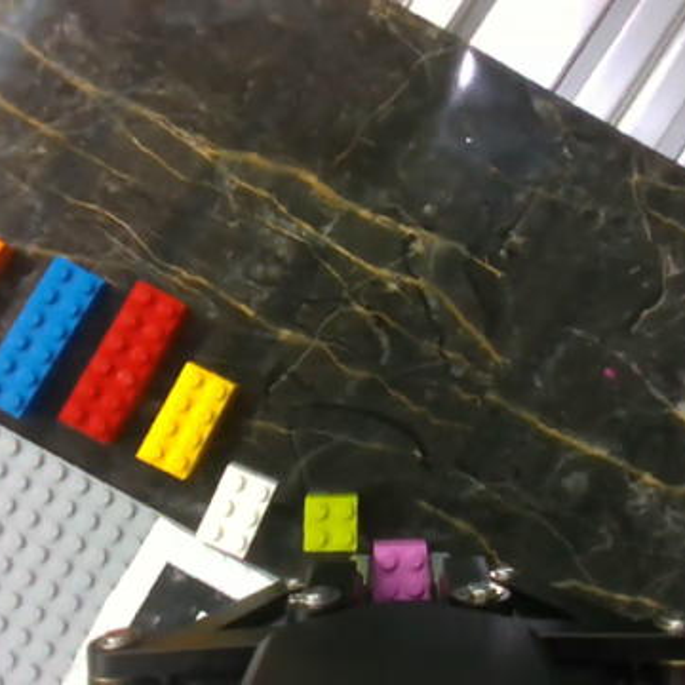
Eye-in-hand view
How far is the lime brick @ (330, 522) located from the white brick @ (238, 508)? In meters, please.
Somewhere around 0.028 meters.
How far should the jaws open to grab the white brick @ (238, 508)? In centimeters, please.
Probably around 1.7 centimeters.
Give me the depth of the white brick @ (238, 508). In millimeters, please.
About 262 millimeters.
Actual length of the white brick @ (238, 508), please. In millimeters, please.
Somewhere around 25 millimeters.
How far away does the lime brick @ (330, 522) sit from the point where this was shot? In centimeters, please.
The camera is 26.3 centimeters from the lime brick @ (330, 522).
